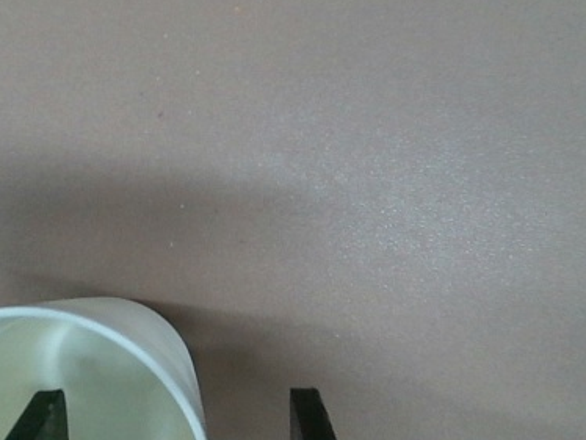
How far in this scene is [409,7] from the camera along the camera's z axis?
198mm

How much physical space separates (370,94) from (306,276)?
62 millimetres

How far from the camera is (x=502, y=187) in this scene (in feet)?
0.660

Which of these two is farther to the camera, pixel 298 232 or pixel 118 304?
pixel 298 232

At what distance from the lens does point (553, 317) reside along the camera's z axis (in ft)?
0.666

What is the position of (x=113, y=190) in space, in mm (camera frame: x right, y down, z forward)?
(-58, -10, 192)

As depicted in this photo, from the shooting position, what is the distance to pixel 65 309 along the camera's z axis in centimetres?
12.7

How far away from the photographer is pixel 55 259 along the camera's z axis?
0.191 m

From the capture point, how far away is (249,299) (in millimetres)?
196

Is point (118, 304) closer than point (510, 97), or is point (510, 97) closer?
point (118, 304)

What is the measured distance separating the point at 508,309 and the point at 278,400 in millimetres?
78

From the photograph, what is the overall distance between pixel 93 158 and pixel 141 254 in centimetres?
3.5

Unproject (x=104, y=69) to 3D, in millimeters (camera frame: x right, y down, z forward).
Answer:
(-62, -49, 191)

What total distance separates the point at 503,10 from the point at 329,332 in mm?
117

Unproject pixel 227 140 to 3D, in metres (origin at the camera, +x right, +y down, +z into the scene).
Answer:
(-0.021, -0.026, 0.194)

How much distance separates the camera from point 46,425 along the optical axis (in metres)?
0.135

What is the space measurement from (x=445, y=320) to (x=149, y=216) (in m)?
0.100

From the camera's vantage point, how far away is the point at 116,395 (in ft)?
0.633

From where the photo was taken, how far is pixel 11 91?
0.189 m

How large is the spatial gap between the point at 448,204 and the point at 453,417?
6.7cm
